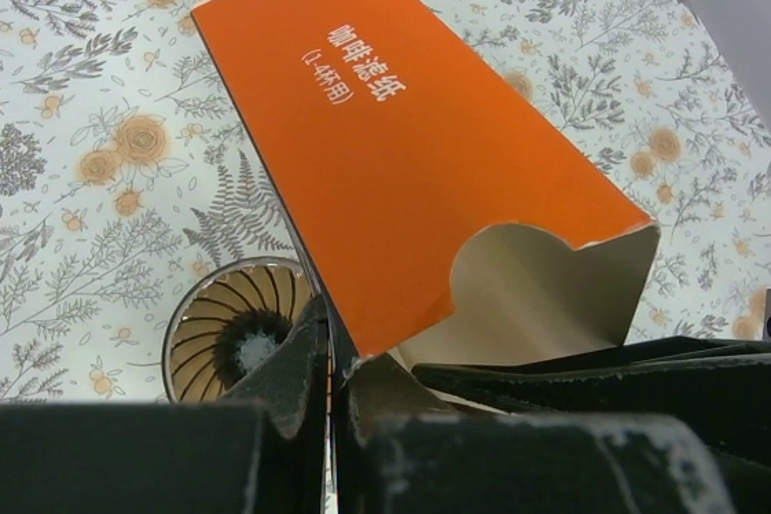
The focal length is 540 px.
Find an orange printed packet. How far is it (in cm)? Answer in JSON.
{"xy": [466, 239], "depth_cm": 9.8}
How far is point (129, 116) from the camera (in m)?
0.460
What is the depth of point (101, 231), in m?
0.439
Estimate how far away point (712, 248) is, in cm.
56.8
